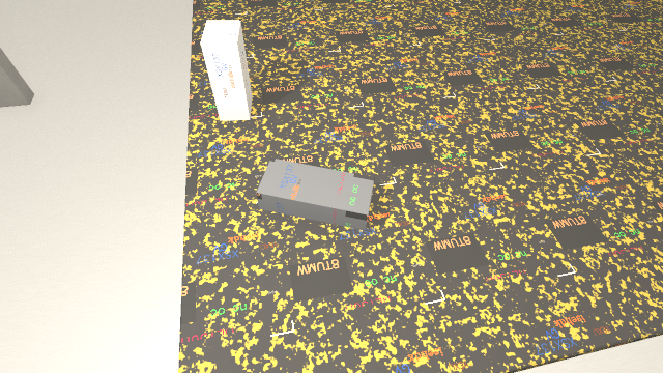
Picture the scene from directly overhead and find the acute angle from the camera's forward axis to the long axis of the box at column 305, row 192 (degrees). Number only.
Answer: 82
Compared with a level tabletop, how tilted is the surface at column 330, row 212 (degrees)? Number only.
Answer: 89
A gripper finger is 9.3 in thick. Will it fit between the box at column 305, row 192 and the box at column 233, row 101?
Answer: no
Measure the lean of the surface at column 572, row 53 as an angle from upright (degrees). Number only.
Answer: 90
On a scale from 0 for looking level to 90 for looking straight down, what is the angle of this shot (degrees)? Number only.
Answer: 52
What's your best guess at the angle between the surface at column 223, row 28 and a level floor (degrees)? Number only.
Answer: 0
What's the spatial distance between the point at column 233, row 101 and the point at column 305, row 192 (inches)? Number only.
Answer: 8.6
